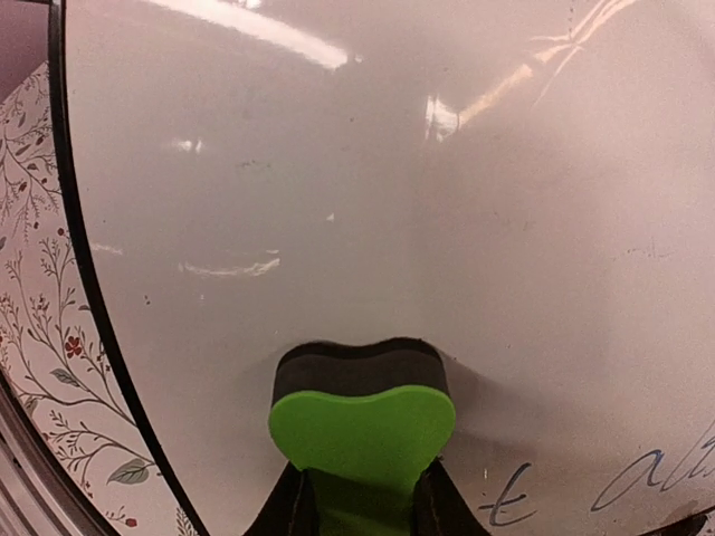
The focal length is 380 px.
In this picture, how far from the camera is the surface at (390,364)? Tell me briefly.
Estimated at 7.7cm.
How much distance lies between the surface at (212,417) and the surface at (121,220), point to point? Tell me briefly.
Straight line: 5.8cm.
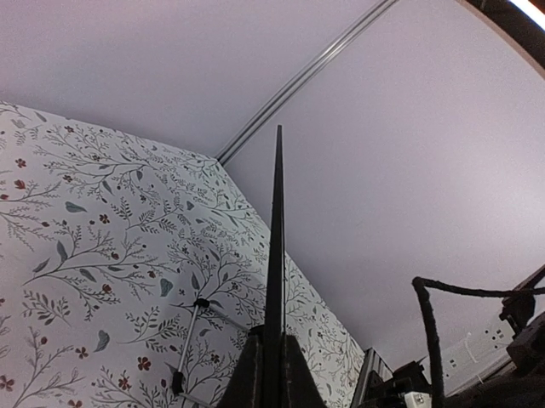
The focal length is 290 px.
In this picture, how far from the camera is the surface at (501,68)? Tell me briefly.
Estimated at 58.3cm.
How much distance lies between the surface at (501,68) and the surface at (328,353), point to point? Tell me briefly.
Straight line: 87.8cm.
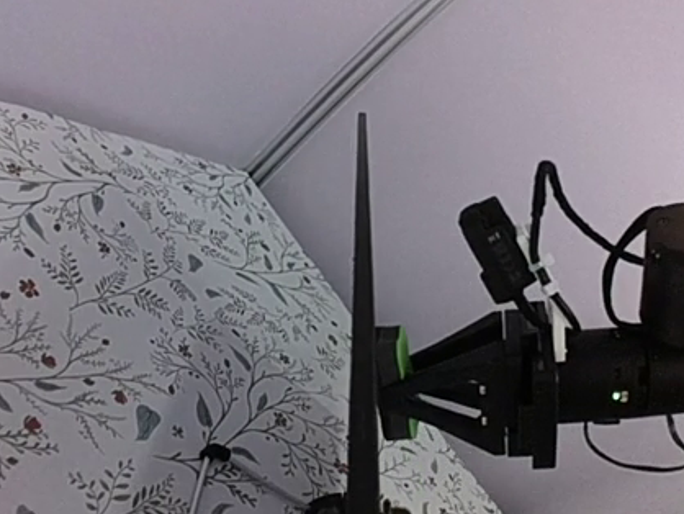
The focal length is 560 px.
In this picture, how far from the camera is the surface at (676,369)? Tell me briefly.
Estimated at 26.8cm.
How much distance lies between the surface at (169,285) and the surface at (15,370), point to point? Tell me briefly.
Straight line: 20.5cm.
